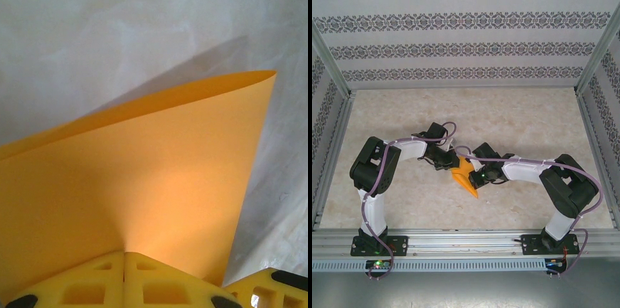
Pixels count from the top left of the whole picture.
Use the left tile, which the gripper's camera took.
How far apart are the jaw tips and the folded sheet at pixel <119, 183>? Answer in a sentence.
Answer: The gap between the jaw tips and the folded sheet at pixel <119, 183> is about 3.3 centimetres.
